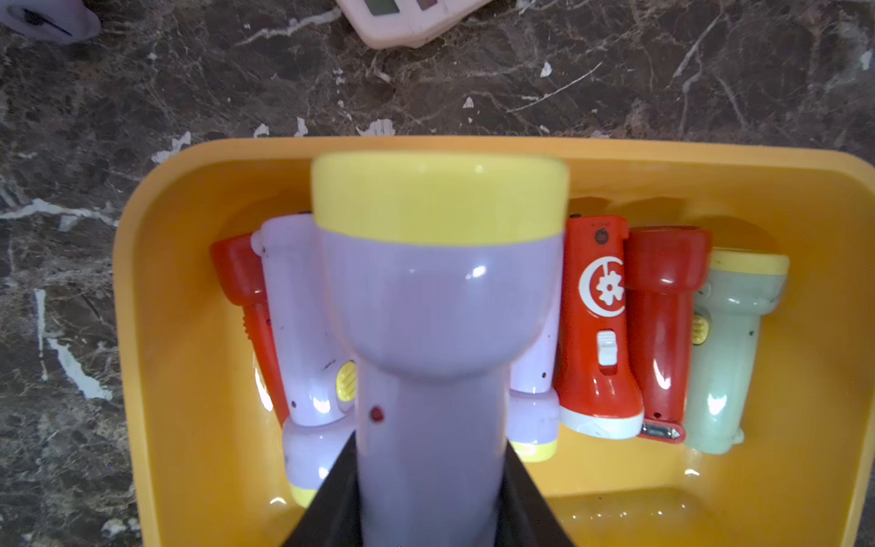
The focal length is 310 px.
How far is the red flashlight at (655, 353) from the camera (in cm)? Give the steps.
True size ≈ 11.4 cm
Edges: (646, 436), (670, 226)
Size in the image = √((670 − 646)² + (436 − 226)²) = 211 px
Distance from the camera = focal length × true size ÷ size in the image = 310 × 11.4 ÷ 211 = 16.7 cm
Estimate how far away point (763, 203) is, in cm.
16.5
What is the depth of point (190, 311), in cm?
15.0
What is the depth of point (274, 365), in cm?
15.2
